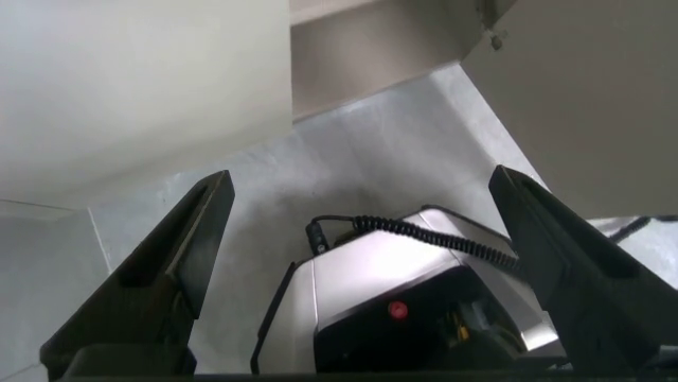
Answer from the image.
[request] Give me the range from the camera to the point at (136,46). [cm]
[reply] About 27.3 cm.
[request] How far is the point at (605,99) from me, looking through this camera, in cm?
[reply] About 50.2 cm.
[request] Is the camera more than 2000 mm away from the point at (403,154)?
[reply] No.
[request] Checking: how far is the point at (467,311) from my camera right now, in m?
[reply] About 0.515 m.
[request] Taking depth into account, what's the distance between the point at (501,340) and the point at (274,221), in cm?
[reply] About 46.0 cm.
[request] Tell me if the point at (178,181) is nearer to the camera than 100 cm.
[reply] Yes.
